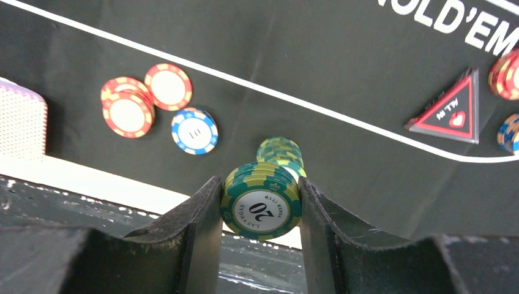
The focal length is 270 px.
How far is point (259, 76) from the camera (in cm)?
22.8
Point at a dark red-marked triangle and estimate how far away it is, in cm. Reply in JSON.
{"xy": [449, 117], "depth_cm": 23.7}
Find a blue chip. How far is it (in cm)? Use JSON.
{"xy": [193, 125], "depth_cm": 23.2}
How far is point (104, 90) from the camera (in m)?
0.228
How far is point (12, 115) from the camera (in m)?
0.222
